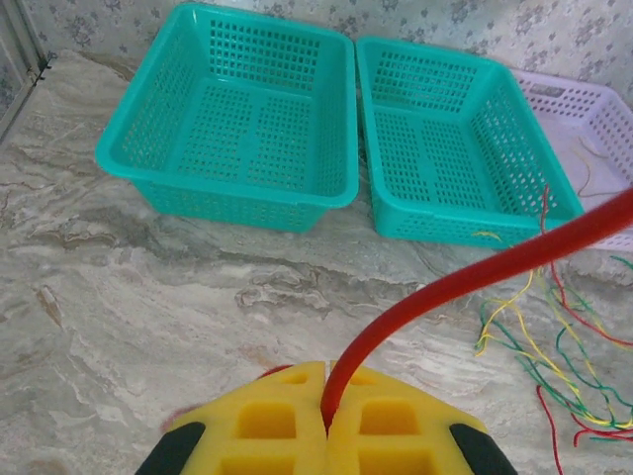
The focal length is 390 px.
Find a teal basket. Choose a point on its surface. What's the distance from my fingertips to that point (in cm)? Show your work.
Where the fingertips would meet: at (326, 384), depth ~ 9.3 cm
Teal basket: at (231, 128), depth ~ 57.2 cm
Forward = object depth - fingertip depth = 57.2 - 9.3 = 47.9 cm
Right of the fingertips ~ -13.3 cm
Down from the fingertips ~ -19.7 cm
Distance = sqrt(forward**2 + right**2 + down**2) = sqrt(47.9**2 + (-13.3)**2 + (-19.7)**2) = 53.5 cm
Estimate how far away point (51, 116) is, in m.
0.526
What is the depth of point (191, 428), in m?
0.062
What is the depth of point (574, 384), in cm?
44.3
